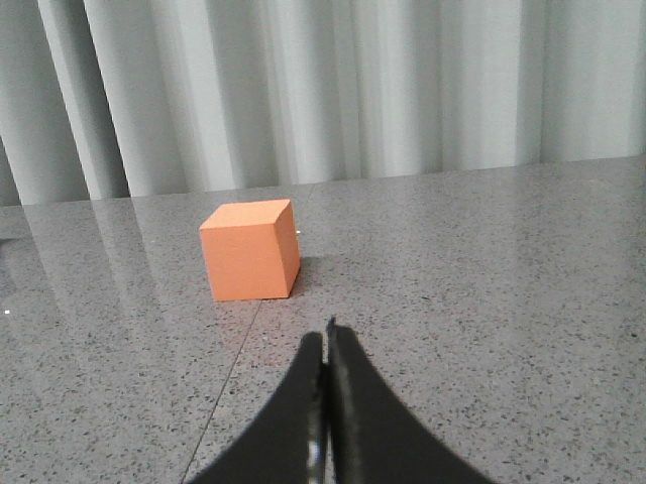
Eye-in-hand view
How far is the orange cube at (249,251) in front of your fingers, counting only the direction they point, in mm? A rough figure will do. Tell me briefly.
=> Close to 246mm.
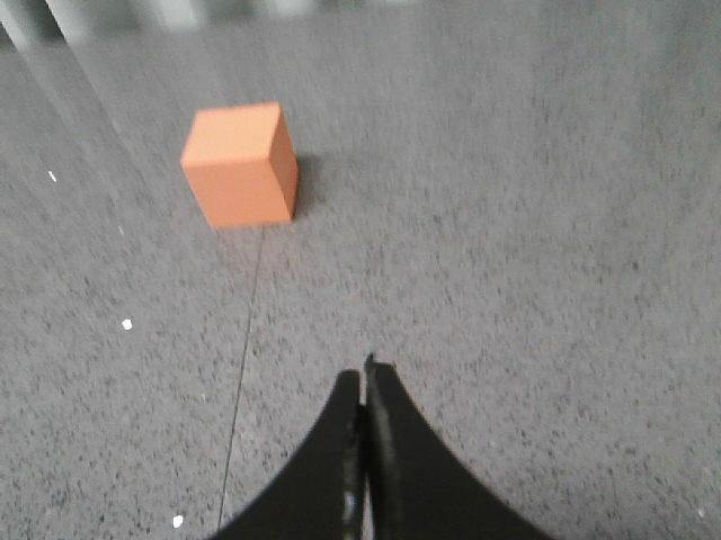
How far is the orange cube in front of your fingers, counting only the direction they point, in mm? A rough figure will do. Tell me briefly.
=> Close to 259mm.
